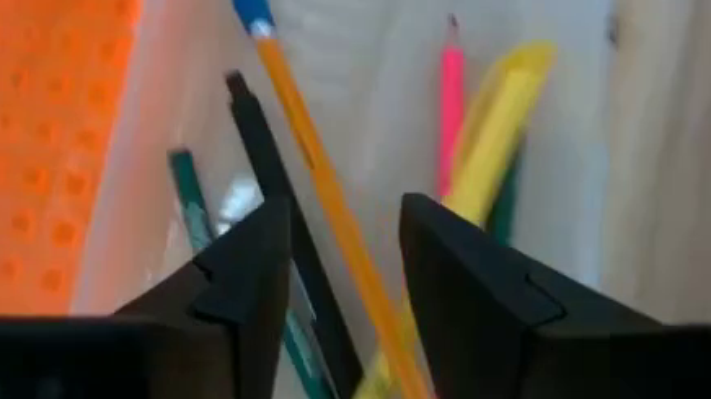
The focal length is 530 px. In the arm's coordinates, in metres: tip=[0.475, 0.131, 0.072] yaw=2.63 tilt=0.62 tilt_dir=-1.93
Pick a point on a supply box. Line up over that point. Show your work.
Supply box: at (558, 25)
Spot straight below the gripper: (355, 239)
Error right in the image ≈ 0.070 m
Error up in the image ≈ 0.071 m
Image right, in the arm's axes = (cos(yaw), sin(yaw)) = (cos(2.63), sin(2.63)) = (-0.872, 0.490)
Image up, in the arm's axes = (-sin(yaw), cos(yaw)) = (-0.490, -0.872)
Move = error right * image right + error up * image up = 0.070 * (-0.872, 0.490) + 0.071 * (-0.490, -0.872) = (-0.096, -0.028) m
Target = tip + move = (0.475, 0.131) + (-0.096, -0.028) = (0.379, 0.103) m
Distance to move = sqrt((-0.096)^2 + (-0.028)^2) = 0.100 m
Lined up already (within 0.02 m)? 0.100 >= 0.02, so no
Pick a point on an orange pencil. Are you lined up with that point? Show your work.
Orange pencil: at (313, 171)
Spot straight below the gripper: (355, 239)
Error right in the image ≈ -0.013 m
Error up in the image ≈ 0.021 m
Image right, in the arm's axes = (cos(yaw), sin(yaw)) = (cos(2.63), sin(2.63)) = (-0.872, 0.490)
Image up, in the arm's axes = (-sin(yaw), cos(yaw)) = (-0.490, -0.872)
Move = error right * image right + error up * image up = -0.013 * (-0.872, 0.490) + 0.021 * (-0.490, -0.872) = (0.001, -0.025) m
Target = tip + move = (0.475, 0.131) + (0.001, -0.025) = (0.476, 0.106) m
Distance to move = sqrt(0.001^2 + (-0.025)^2) = 0.025 m
Lined up (within 0.02 m)? 0.025 >= 0.02, so no
